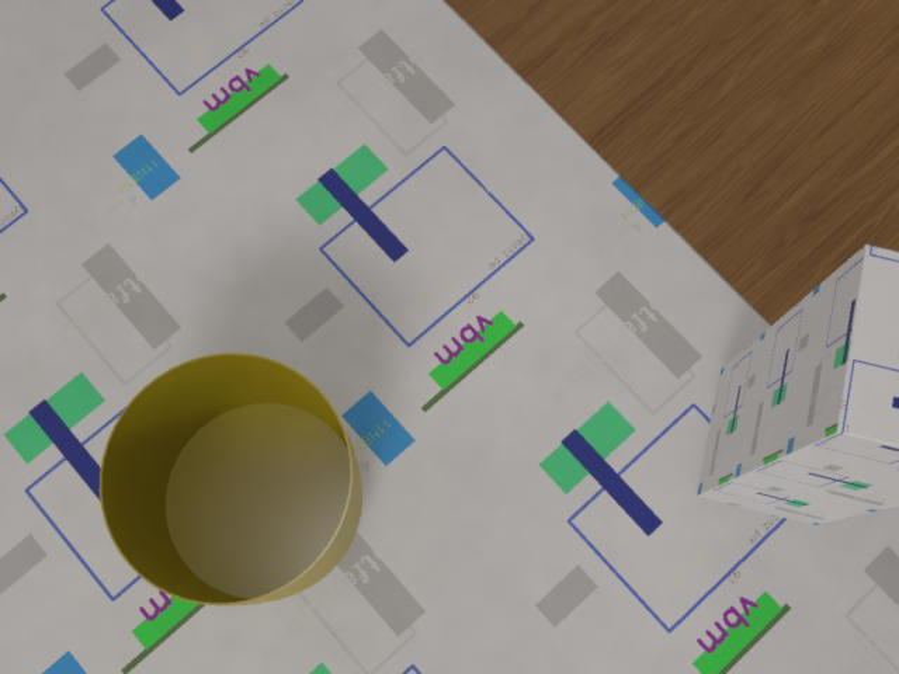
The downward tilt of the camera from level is 75 deg.
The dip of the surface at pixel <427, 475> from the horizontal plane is 0 deg.
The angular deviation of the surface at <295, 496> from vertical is 90 deg.
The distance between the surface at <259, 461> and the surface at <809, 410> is 31.0 centimetres.
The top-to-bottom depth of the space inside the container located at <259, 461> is 10.6 centimetres.
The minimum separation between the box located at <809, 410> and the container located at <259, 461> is 18.7 centimetres.
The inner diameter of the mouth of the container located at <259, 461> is 11.6 centimetres.
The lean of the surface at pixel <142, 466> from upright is 2 deg.
